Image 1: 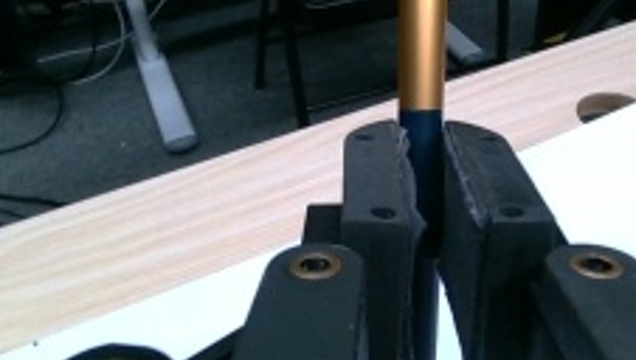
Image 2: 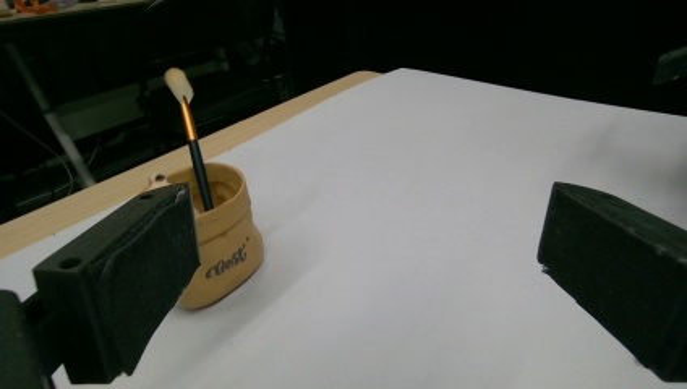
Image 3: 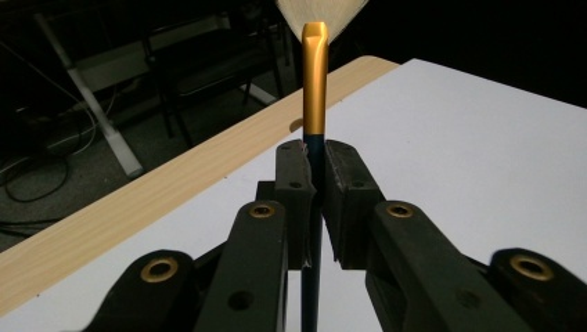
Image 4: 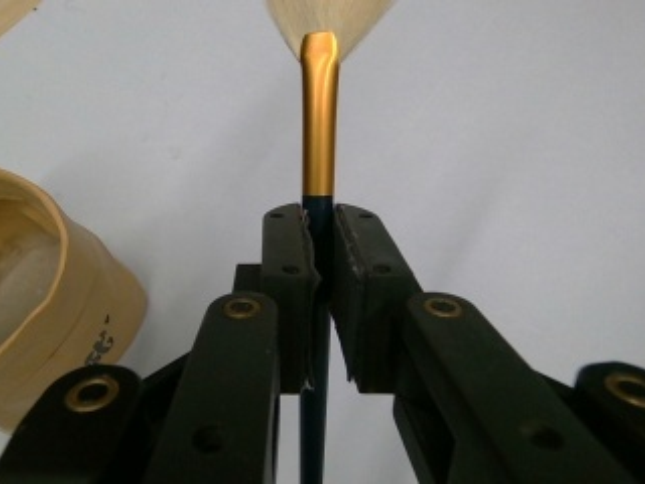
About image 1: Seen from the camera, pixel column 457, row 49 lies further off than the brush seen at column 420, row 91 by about 137 centimeters.
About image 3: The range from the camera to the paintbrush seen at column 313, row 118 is 10 centimeters.
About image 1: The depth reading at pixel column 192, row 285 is 28 centimeters.
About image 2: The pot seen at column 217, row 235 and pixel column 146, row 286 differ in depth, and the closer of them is pixel column 146, row 286.
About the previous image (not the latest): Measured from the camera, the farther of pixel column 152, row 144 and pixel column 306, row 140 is pixel column 152, row 144.
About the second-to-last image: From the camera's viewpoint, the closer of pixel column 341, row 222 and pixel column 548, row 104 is pixel column 341, row 222.
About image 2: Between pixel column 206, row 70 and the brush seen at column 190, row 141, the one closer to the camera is the brush seen at column 190, row 141.
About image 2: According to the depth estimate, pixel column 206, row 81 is 127 centimeters from the camera.
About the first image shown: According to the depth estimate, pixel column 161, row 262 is 31 centimeters from the camera.
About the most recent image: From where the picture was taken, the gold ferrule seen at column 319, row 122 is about 10 centimeters away.
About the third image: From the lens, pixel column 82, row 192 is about 123 centimeters away.
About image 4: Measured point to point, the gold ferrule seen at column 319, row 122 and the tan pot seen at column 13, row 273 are 17 centimeters apart.
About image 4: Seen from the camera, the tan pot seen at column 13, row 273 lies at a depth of 19 centimeters.
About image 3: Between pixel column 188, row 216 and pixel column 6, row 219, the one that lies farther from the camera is pixel column 6, row 219.
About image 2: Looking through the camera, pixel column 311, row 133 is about 46 centimeters away.
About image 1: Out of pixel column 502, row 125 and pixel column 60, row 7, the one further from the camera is pixel column 60, row 7.
